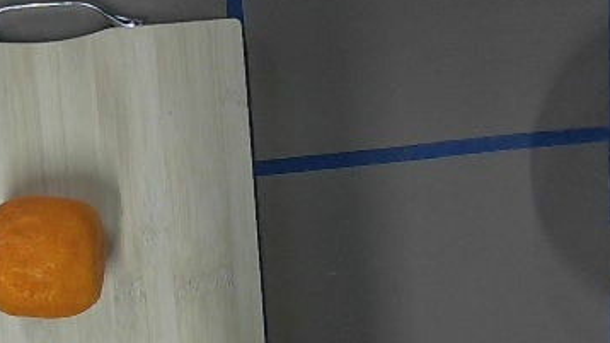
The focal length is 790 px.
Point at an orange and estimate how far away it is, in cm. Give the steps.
Location: (40, 243)
Edge pixels: (41, 197), (41, 316)
Apparent size = 316 - 197 = 119 px
True size ≈ 6.6 cm
Depth = focal length * true size / apparent size = 790 * 6.6 / 119 = 43.8 cm
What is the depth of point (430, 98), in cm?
49.7
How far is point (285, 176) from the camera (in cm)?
50.0
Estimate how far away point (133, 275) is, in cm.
49.2
